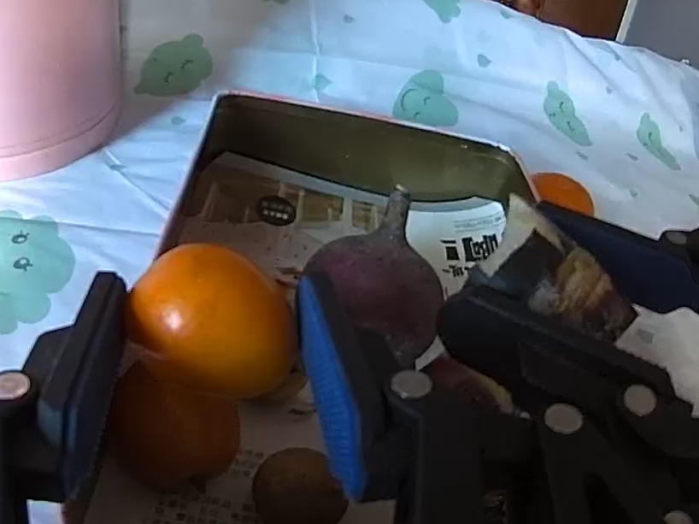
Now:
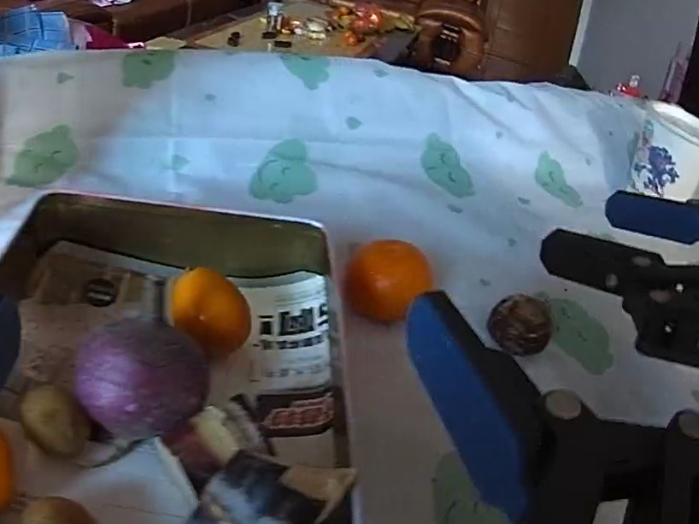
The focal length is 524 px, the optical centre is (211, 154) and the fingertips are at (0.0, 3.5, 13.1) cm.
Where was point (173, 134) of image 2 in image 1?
[315, 53]
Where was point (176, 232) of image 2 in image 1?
[352, 148]
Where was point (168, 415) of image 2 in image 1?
[417, 348]
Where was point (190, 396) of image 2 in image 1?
[433, 326]
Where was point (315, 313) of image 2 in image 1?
[498, 240]
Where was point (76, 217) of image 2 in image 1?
[251, 125]
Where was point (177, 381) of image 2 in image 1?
[428, 309]
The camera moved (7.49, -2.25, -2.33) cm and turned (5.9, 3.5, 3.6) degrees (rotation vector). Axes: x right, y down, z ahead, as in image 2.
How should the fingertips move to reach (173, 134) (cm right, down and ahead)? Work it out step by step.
Same point in image 1: (315, 53)
Lens distortion: small
Corrected for the turn = (315, 53) rotated by (-5.9, -3.5, -3.6) degrees = (276, 104)
Shift in x = 276 − 173 = 103 px
Pixels from centre = 276 − 211 = 65 px
Depth = (focal length × move right − pixels from centre × move ahead) ÷ shift = (524 × 7.49 − 65 × (-2.33)) ÷ 103 = (3924.76 − (-151.45)) ÷ 103 = 4076.21 ÷ 103 = 39.6 cm
Right of the camera = (x − centre x) × depth ÷ focal length = (173 − 211) × 39.6 ÷ 524 = -2.9 cm
Down from the camera = (y − centre y) × depth ÷ focal length = (134 − 154) × 39.6 ÷ 524 = -1.5 cm
From the fingertips = (right, down, depth) − fingertips = (-2.9, -1.5, 39.6) − (0.0, 3.5, 13.1) = (-2.9, -5.0, 26.5) cm
Between the fingers? no
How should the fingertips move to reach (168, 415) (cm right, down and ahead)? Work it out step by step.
Same point in image 1: (417, 348)
Lens distortion: too large to triangulate
Depth ≈ 17.0 cm
Right of the camera ≈ -1.5 cm
Down from the camera ≈ 9.3 cm
From the fingertips = (right, down, depth) − fingertips = (-1.5, 9.3, 17.0) − (0.0, 3.5, 13.1) = (-1.5, 5.8, 3.9) cm
Between the fingers? no
